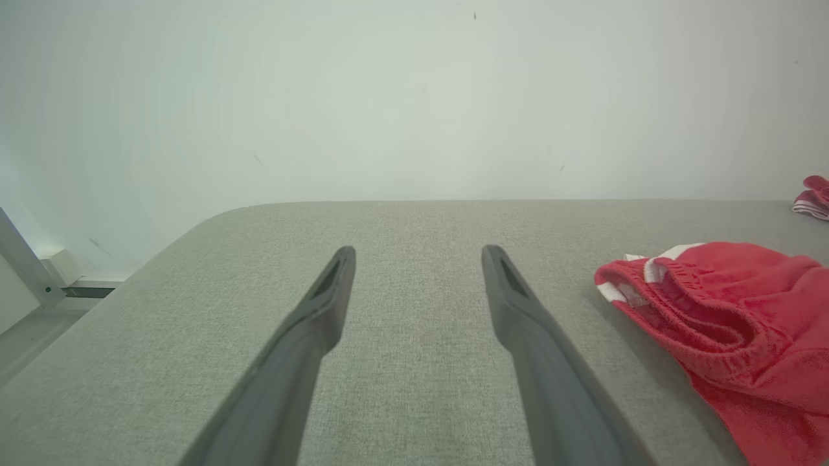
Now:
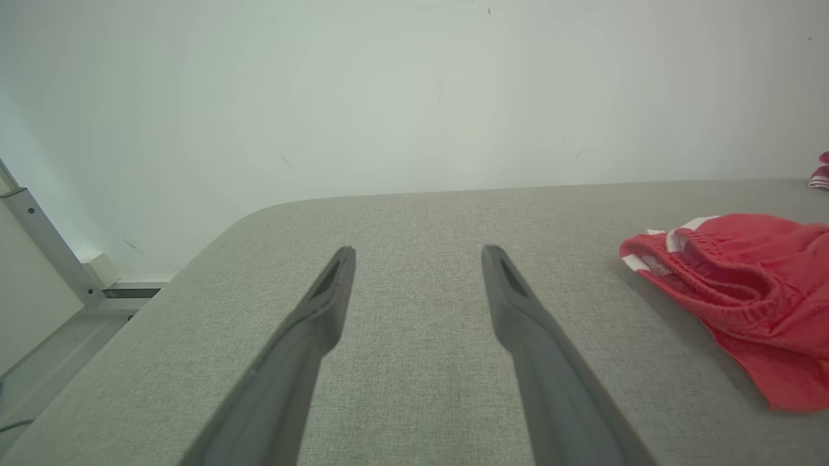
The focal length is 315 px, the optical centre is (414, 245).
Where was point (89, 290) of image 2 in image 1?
[47, 288]
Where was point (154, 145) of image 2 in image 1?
[120, 138]
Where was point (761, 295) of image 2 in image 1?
[744, 339]
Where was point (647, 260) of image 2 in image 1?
[623, 289]
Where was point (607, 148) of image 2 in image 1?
[592, 162]
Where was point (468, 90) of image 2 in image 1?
[451, 97]
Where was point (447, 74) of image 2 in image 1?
[430, 78]
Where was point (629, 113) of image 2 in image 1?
[614, 128]
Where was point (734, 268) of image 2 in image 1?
[716, 307]
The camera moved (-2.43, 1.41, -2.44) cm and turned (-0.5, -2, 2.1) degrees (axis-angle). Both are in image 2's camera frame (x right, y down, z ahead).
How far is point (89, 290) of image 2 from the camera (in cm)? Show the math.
Same point in image 1: (47, 288)
Lens distortion: too large to triangulate
Estimated depth ≈ 69.6 cm
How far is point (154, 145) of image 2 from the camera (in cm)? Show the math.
Same point in image 1: (120, 138)
Lens distortion: too large to triangulate
Estimated depth ≈ 63.9 cm
